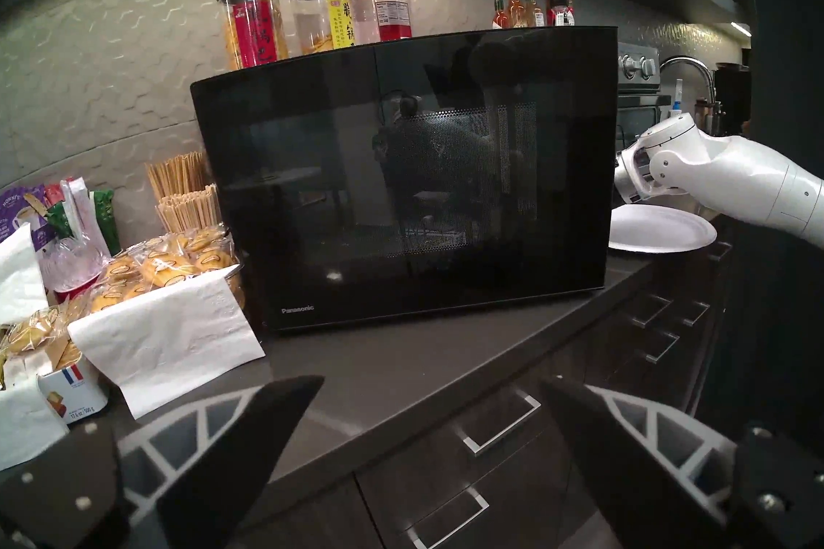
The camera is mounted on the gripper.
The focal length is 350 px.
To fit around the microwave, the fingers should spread 28.9 centimetres.
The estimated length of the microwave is 42.6 centimetres.
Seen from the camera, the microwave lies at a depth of 36.1 centimetres.
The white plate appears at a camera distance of 62.3 centimetres.
